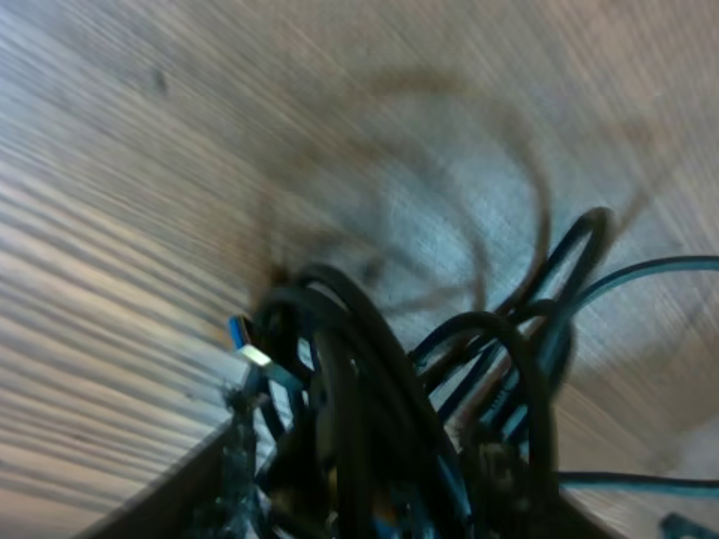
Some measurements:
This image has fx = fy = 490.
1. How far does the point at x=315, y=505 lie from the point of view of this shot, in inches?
Approximately 3.9 inches.
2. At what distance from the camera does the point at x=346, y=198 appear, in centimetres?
Approximately 14.8 centimetres.
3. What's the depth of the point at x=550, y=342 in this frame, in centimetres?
Approximately 20.6 centimetres.
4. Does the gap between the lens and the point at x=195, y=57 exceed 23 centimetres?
No.
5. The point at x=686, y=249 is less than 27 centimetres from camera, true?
Yes.
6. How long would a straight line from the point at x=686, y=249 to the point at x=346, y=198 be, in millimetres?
Approximately 161 millimetres.
